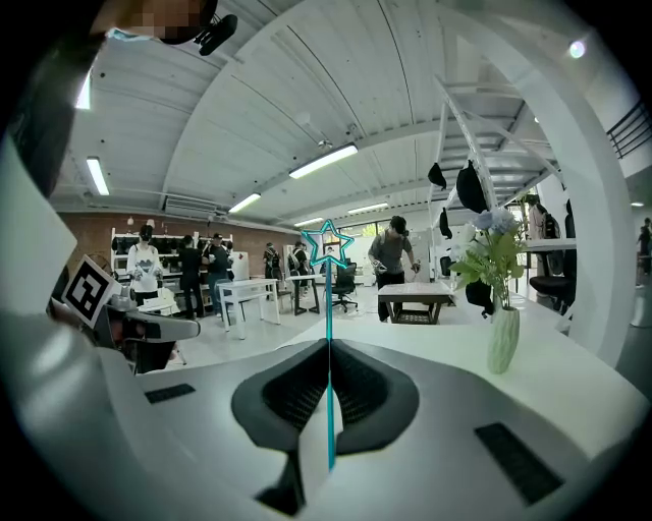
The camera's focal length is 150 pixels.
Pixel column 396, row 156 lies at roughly 264 cm from the camera.
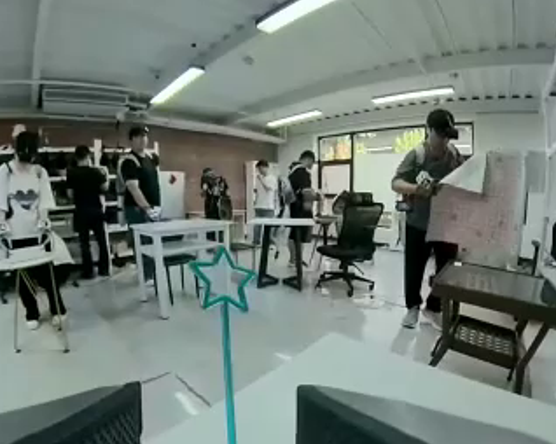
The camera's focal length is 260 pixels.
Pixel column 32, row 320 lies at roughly 160 cm from the camera.
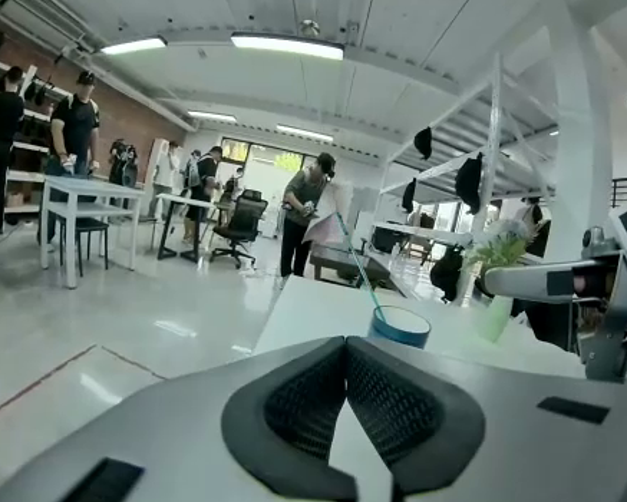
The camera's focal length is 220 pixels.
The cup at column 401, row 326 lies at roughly 27 cm from the camera.
